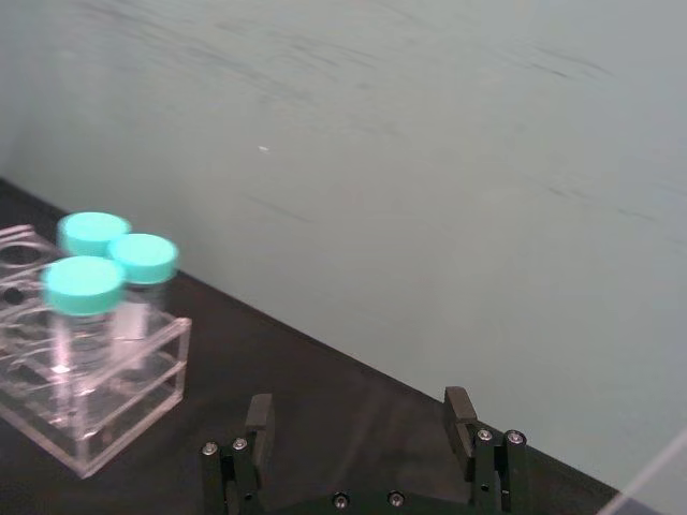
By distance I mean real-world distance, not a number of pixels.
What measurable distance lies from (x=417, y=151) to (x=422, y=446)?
0.380 m

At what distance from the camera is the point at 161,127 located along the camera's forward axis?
2.334ft

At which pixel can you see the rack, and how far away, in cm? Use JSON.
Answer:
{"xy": [91, 397], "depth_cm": 22.7}

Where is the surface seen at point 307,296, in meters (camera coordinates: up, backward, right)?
(-0.067, -0.744, -0.059)

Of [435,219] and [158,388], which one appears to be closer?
[158,388]

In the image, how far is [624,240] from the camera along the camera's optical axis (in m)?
0.512

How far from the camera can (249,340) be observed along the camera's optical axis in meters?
0.377

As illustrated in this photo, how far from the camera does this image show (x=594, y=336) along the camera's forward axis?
57.5 cm

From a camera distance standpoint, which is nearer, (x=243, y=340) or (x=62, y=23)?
(x=243, y=340)

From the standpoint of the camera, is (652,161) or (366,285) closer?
(652,161)

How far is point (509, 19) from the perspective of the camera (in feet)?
1.545

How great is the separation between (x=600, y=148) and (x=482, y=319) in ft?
0.911

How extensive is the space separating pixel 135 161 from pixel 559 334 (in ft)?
2.481

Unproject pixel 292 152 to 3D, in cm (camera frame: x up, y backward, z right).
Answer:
(16.1, -64.2, -7.4)

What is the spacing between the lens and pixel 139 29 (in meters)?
0.656

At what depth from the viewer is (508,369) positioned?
0.651 metres

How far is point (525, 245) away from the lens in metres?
0.562

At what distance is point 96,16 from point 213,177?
1.025ft
